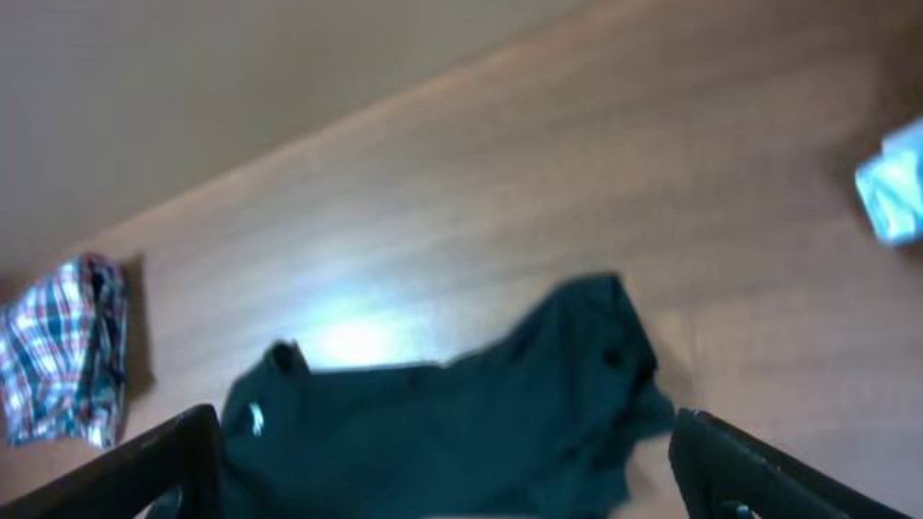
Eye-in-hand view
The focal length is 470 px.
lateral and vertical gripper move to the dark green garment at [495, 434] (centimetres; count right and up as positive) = [+3.0, -21.9]
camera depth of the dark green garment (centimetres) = 38.3
